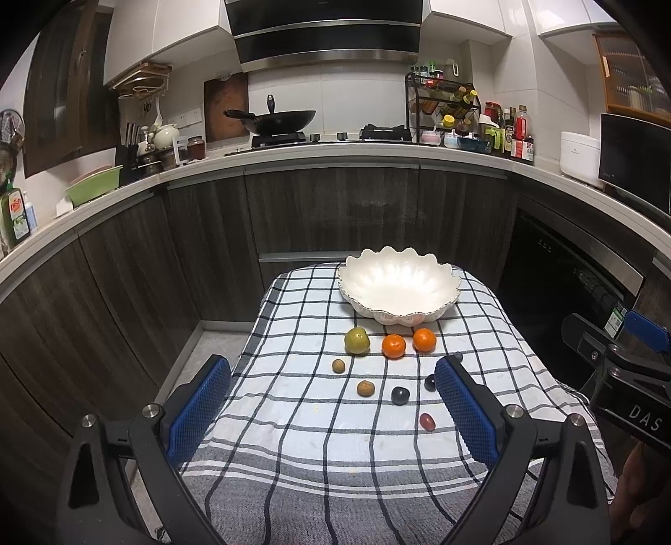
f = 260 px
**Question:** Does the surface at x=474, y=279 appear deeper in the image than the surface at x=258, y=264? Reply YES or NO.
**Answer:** NO.

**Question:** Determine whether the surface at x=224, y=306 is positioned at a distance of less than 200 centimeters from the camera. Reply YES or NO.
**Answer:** YES.

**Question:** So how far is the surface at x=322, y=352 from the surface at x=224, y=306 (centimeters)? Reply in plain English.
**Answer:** About 79.3 centimeters, straight-line.

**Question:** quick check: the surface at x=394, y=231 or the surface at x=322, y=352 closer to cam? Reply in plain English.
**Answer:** That's the surface at x=322, y=352.

